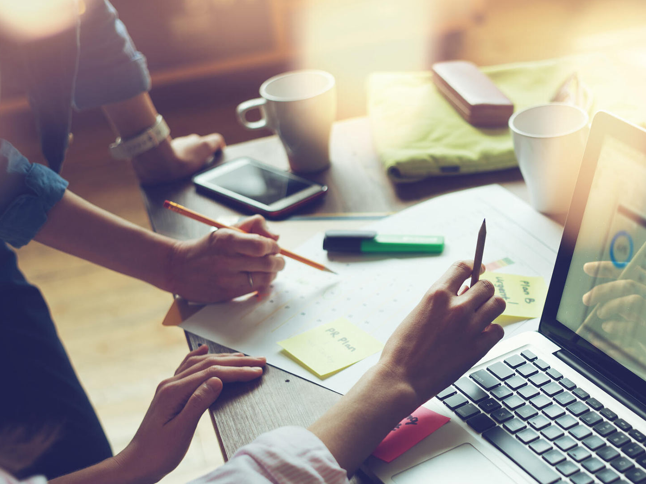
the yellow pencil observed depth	31.0 inches
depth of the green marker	31.0 inches
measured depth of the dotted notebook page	30.0 inches
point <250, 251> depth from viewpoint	29.2 inches
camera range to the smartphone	35.3 inches
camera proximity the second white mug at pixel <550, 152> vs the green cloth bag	the second white mug
